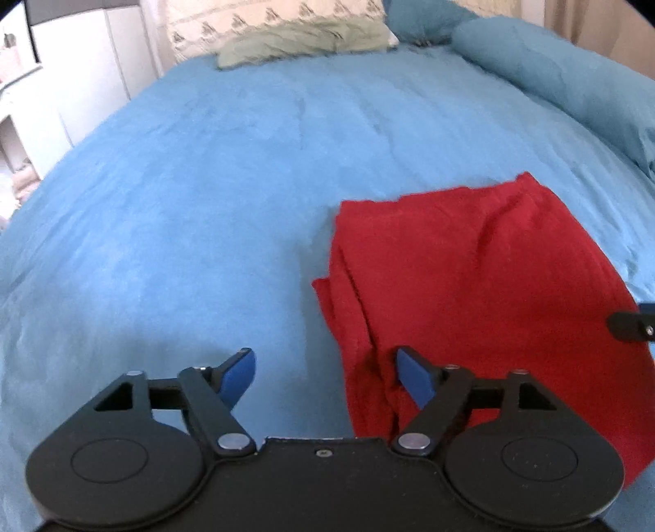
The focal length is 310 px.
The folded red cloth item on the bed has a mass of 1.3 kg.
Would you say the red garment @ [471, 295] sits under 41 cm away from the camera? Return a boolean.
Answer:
true
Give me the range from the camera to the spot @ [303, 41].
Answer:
roughly 79.8 cm
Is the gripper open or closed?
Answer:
The gripper is open.
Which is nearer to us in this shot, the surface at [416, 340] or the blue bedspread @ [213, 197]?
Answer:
the surface at [416, 340]
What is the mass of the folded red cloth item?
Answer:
Its mass is 1.3 kg.
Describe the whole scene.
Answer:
A folded red cloth item lies on a bed with a blue cover, with several pillows at the far end. White furniture stands at the upper left. Black gripper parts with blue pads are visible along the bottom of the view.
